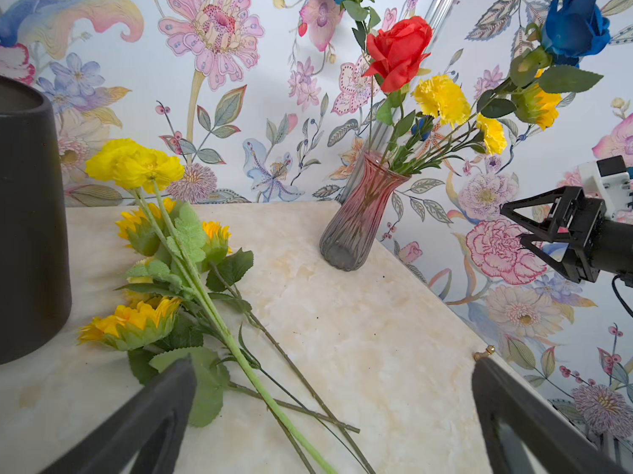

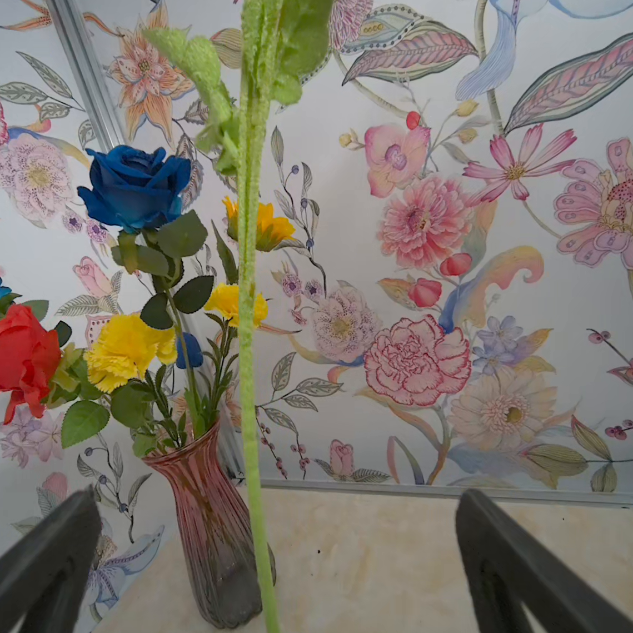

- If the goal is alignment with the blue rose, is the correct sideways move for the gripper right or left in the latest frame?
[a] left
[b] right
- a
